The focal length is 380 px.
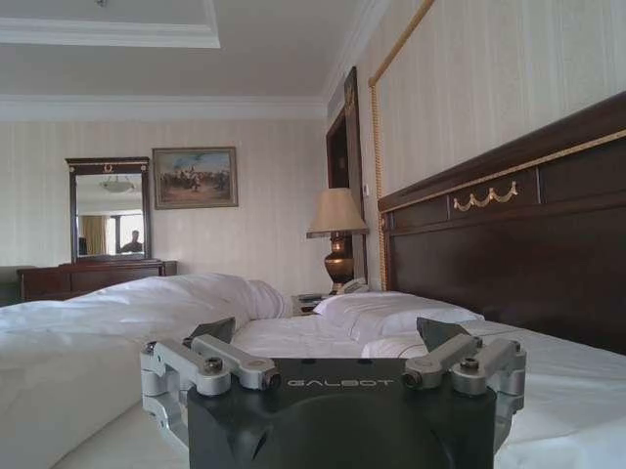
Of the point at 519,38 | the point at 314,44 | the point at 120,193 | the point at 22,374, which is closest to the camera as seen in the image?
the point at 22,374

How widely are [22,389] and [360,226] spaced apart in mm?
2123

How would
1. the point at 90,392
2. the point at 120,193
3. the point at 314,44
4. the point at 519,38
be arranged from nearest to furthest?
the point at 90,392, the point at 519,38, the point at 314,44, the point at 120,193

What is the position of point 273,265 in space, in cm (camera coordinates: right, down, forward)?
(-35.4, 28.4, 384.3)

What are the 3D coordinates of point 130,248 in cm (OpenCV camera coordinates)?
(-169.2, 11.2, 362.5)

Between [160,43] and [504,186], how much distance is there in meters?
2.702

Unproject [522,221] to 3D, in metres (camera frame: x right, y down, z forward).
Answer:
(0.610, -0.045, 1.086)

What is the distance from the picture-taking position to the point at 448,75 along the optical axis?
152.9cm

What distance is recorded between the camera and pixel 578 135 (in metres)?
0.868

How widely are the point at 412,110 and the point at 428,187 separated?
1.619ft

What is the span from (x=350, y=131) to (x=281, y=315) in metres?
1.611

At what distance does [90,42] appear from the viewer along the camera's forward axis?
274.3 centimetres

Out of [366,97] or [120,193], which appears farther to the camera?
[120,193]

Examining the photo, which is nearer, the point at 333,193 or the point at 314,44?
the point at 333,193

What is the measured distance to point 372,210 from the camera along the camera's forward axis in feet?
8.409

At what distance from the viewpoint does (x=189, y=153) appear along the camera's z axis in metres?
3.764

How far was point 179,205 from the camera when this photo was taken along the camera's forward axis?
373.4cm

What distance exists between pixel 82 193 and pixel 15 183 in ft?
2.034

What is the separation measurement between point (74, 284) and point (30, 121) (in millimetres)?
1694

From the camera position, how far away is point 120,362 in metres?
0.827

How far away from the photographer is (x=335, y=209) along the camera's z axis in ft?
8.349

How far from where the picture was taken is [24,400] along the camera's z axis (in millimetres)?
577

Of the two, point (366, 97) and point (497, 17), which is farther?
point (366, 97)
